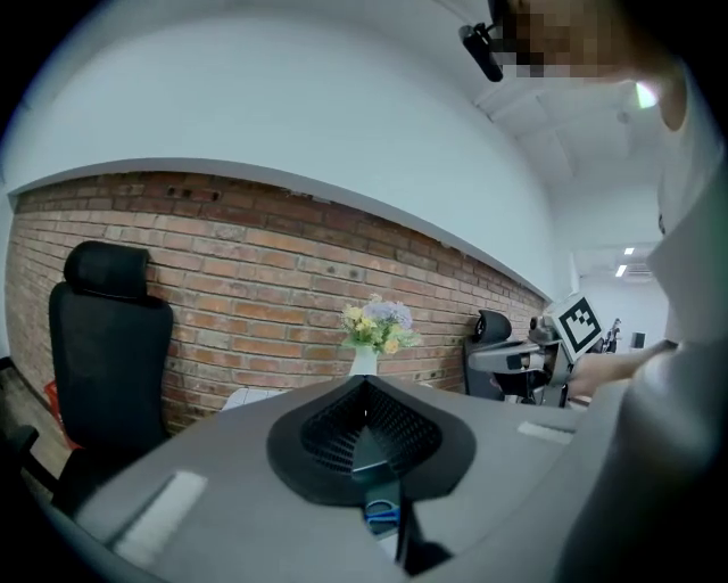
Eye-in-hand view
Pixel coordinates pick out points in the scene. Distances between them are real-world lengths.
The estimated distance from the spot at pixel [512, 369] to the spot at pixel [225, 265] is 705 millimeters.
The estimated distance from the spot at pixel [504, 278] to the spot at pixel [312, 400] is 1443 millimeters.
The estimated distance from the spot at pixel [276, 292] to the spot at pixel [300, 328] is 142 millimeters.
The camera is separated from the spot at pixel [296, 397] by 75 millimeters.
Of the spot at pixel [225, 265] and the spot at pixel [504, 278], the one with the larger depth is the spot at pixel [504, 278].
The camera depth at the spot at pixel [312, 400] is 74 millimeters.
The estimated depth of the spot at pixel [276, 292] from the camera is 513 millimeters.
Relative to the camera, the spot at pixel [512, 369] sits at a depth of 172 millimeters.
